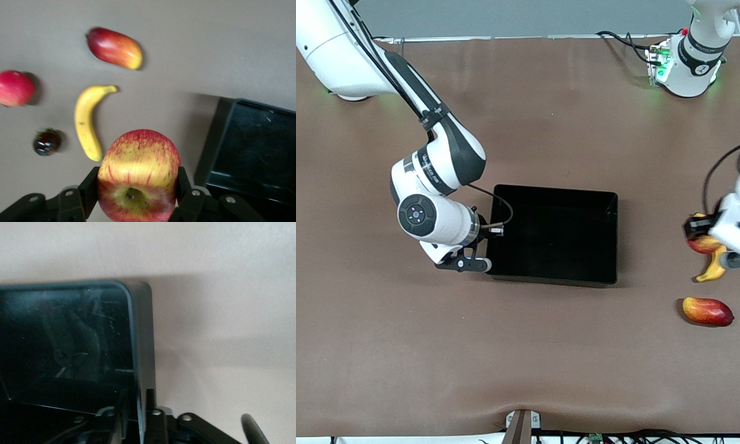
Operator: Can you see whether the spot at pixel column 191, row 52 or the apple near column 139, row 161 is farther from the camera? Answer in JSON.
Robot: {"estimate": "spot at pixel column 191, row 52"}
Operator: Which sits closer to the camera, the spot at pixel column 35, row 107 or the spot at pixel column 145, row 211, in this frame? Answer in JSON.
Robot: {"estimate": "spot at pixel column 145, row 211"}
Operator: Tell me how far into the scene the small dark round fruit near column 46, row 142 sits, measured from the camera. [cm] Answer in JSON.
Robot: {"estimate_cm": 41.2}
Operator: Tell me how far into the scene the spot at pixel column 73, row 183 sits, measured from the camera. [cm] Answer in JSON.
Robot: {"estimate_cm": 48.5}
